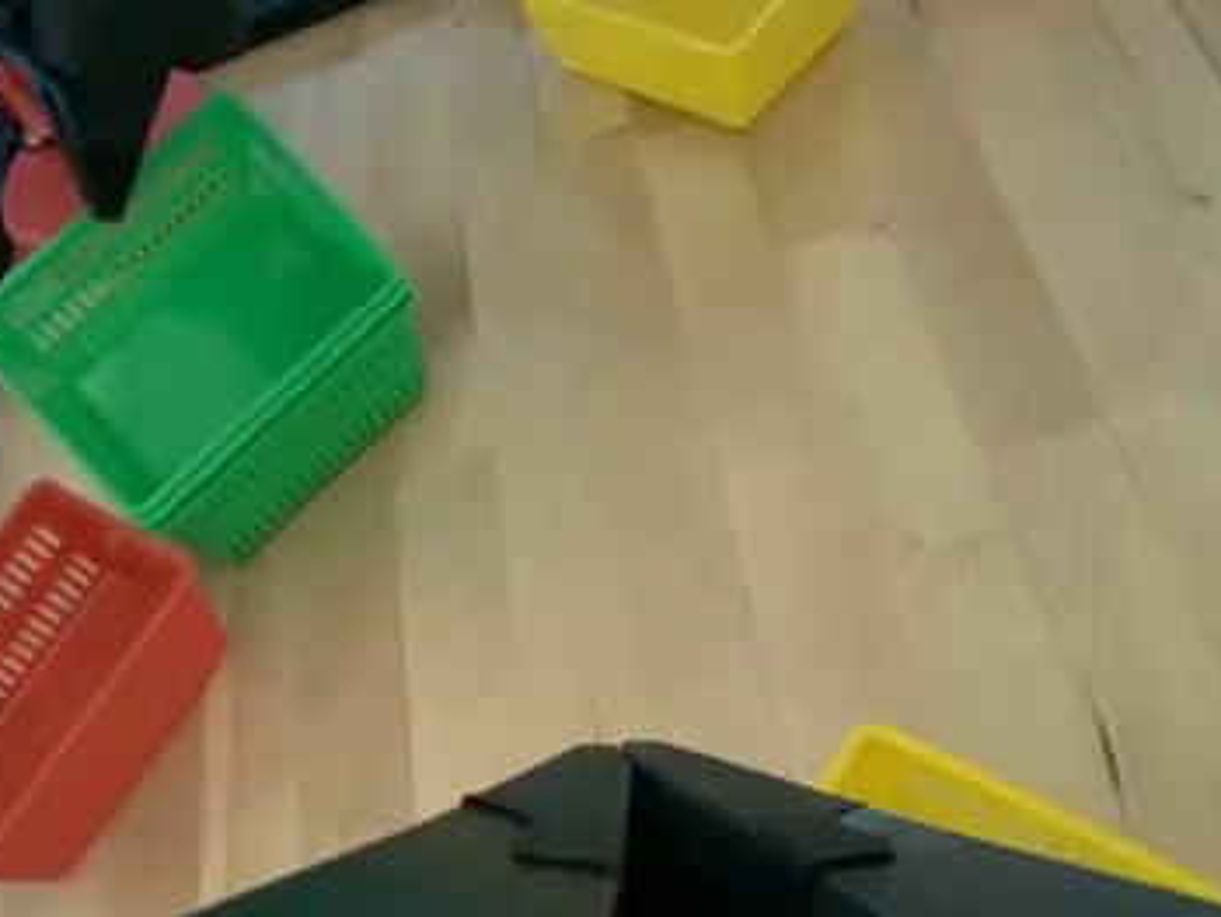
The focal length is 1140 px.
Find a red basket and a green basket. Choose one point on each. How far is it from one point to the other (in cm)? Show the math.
Red basket: pixel (5, 733), depth ≈ 52.0 cm
Green basket: pixel (200, 339), depth ≈ 55.9 cm
Gap across the image ≈ 20.7 cm
Depth gap = 55.9 - 52.0 = 3.9 cm
Distance = √(gap across the image² + depth gap²) = √(20.7² + 3.9²) = 21.1 cm
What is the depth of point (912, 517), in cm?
42.2
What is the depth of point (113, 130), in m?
0.441
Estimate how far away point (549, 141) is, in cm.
59.3
